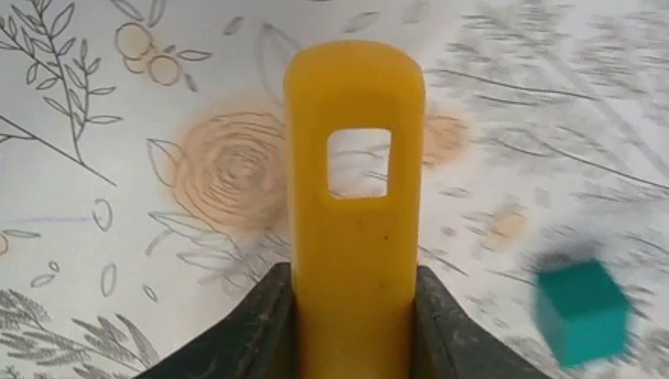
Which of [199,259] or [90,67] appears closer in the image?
[90,67]

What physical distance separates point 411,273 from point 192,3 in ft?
0.30

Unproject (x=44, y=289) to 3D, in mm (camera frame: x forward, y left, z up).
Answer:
(207, 90, -31)

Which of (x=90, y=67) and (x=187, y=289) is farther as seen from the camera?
(x=187, y=289)

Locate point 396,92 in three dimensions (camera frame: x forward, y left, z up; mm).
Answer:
(107, -10, 16)

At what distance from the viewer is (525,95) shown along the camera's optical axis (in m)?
0.19

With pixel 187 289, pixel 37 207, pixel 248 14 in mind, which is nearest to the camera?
pixel 248 14

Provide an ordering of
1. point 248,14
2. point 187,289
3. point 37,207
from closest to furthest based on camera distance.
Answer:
point 248,14 → point 37,207 → point 187,289

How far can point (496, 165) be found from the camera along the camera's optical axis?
0.20 m

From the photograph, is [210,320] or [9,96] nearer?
[9,96]

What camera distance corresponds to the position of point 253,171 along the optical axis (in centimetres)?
19.4

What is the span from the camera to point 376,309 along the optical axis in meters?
0.12

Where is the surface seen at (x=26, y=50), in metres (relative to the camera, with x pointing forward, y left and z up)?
(0.167, 0.077, 0.035)

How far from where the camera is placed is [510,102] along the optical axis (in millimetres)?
193

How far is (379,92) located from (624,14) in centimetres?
11.2

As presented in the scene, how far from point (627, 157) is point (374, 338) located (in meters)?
0.13

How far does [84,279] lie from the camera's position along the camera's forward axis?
0.21 m

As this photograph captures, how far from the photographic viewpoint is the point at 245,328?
0.332 feet

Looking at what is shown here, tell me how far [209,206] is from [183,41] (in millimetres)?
51

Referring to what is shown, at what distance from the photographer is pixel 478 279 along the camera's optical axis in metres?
0.23

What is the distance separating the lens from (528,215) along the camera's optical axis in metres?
0.22

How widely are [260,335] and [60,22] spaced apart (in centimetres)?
10.8

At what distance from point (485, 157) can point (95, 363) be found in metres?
0.15
